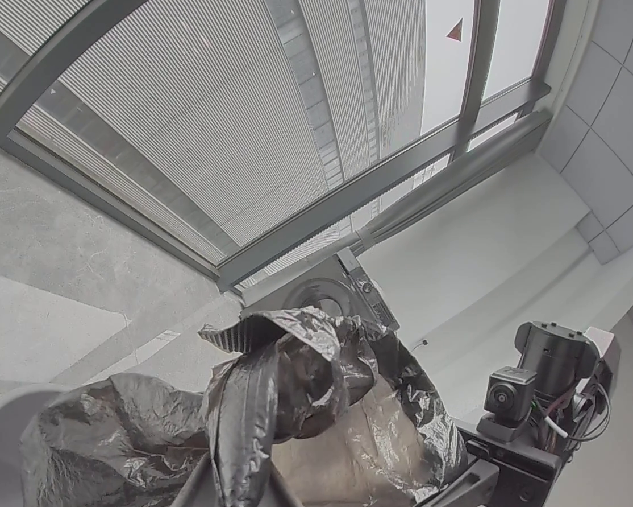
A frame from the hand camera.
**Question:** What's the front-to-back distance from pixel column 396, row 391 to pixel column 344, row 273, relative to the camera?
Options: 1.02 m | 1.56 m
**Answer:** 1.56 m

**Question:** What's the spatial distance between pixel column 473, row 151 and pixel column 344, row 273?
Options: 1.30 m | 0.60 m
**Answer:** 1.30 m

**Question:** Tell me how far it is between pixel column 267, row 294 and pixel column 162, row 217.
Options: 6.77 m | 1.78 m | 0.92 m | 3.48 m
**Answer:** 0.92 m

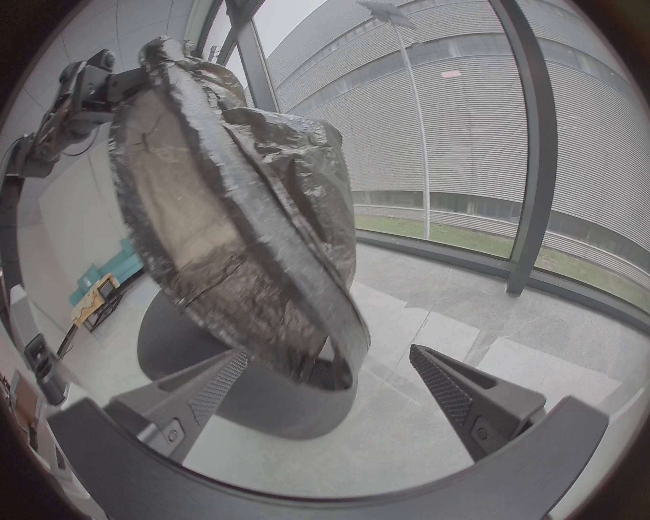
**Question:** What's the front-to-back distance from pixel column 300, row 422 to pixel column 372, row 141, relative to the camera?
Options: 0.36 m | 0.26 m | 0.51 m
**Answer:** 0.51 m

**Question:** What's the spatial distance between pixel column 372, row 141 and pixel column 396, row 379?
Options: 1.45 m | 0.93 m
**Answer:** 0.93 m

**Question:** Tell me how far it is between pixel column 405, row 274 and pixel column 300, row 422.
Options: 0.68 m | 1.14 m
**Answer:** 0.68 m

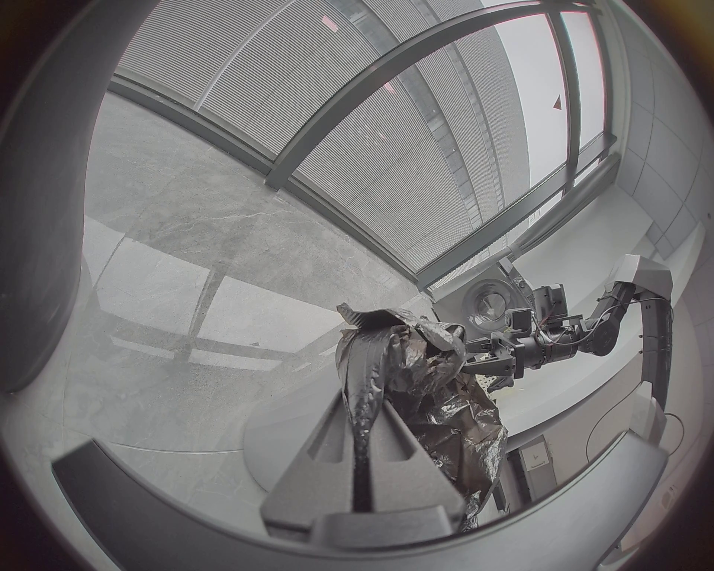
**Question:** What's the front-to-back distance from pixel column 378, row 161 to pixel column 400, row 216, relative to the camera?
Options: 0.48 m | 0.31 m
**Answer:** 0.31 m

**Question:** What's the spatial distance between pixel column 270, row 173 and pixel column 200, row 240?
Options: 0.48 m | 0.24 m
**Answer:** 0.48 m

**Question:** Tell me how far it is between pixel column 381, row 241 and pixel column 294, row 197.
Options: 0.22 m | 0.65 m | 0.38 m
**Answer:** 0.65 m

